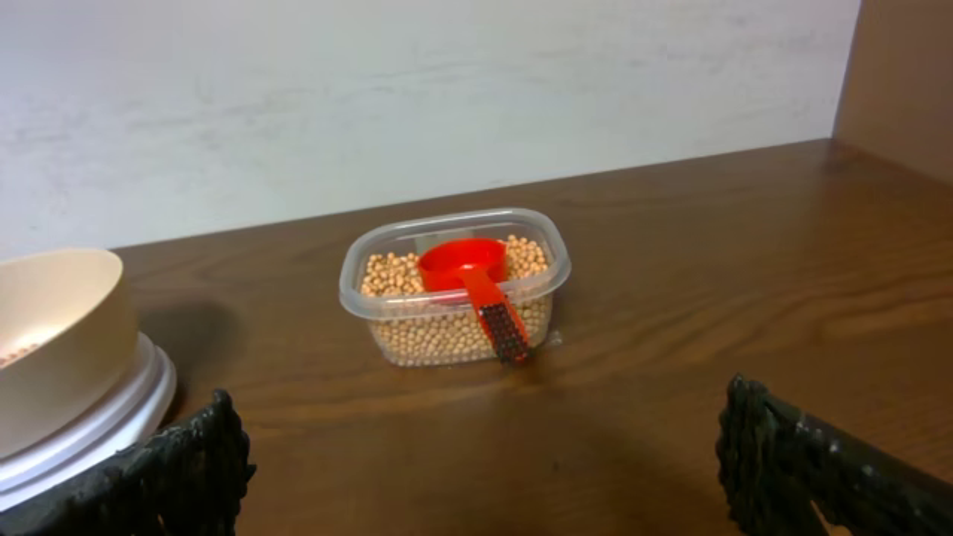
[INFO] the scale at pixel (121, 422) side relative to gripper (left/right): Left
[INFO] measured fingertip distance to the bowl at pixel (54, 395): 29.1cm
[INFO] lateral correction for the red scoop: Left 0.8cm
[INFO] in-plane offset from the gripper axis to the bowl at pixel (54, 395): Left 23.3cm; down 10.5cm
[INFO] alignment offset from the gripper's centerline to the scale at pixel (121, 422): Left 22.5cm; down 14.7cm
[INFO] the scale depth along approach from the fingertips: 16.3cm
